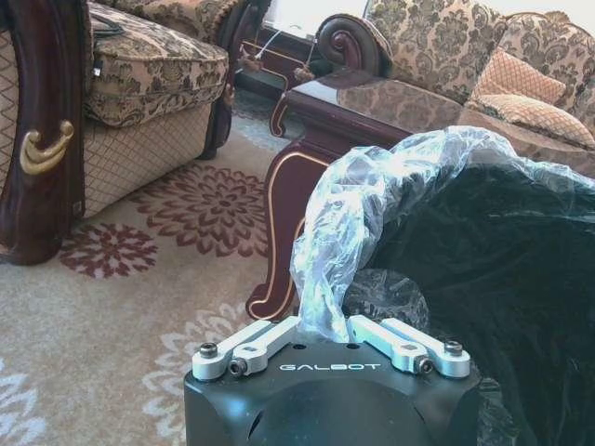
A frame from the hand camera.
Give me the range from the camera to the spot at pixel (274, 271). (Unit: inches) around 30.6 inches
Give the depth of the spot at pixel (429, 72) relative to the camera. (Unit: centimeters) around 210.5 centimeters
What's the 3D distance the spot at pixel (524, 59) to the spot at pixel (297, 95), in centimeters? around 204.9 centimeters
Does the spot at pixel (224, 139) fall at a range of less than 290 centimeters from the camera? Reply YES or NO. YES
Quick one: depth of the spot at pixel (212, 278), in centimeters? around 92.0 centimeters
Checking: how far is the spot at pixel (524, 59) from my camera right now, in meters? around 2.017 meters
